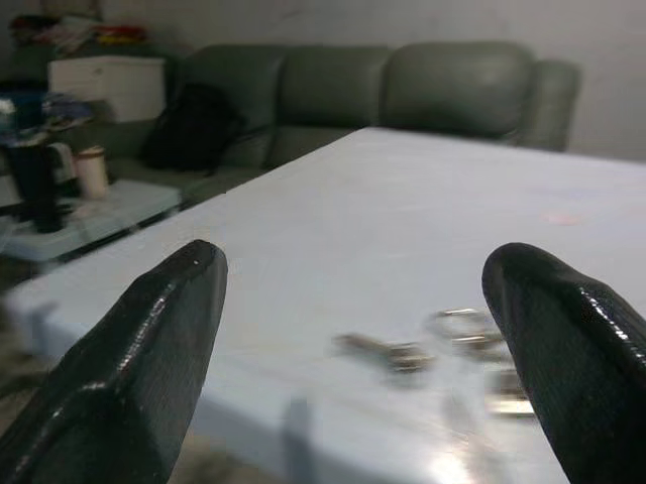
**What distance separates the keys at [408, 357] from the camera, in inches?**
9.8 in

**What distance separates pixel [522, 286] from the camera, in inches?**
3.3 in

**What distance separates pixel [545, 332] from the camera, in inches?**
3.0 in

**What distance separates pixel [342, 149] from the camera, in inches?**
32.6 in

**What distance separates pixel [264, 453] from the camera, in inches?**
8.4 in

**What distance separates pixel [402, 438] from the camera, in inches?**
7.9 in

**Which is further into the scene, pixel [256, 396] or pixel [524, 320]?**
pixel [256, 396]

